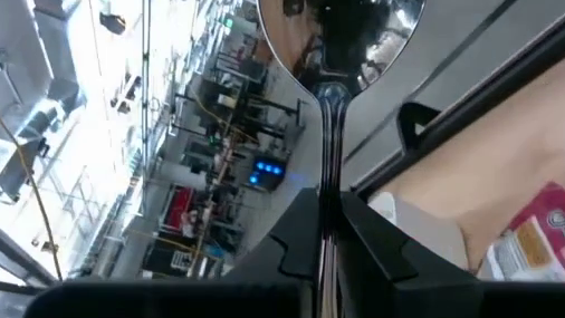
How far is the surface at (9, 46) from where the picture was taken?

roughly 310.0 centimetres

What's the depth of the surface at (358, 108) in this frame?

roughly 328.9 centimetres

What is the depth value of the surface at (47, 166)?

roughly 375.1 centimetres

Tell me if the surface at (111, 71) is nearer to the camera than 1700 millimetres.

no

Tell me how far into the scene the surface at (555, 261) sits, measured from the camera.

roughly 21.9 centimetres

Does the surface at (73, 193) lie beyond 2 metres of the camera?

yes

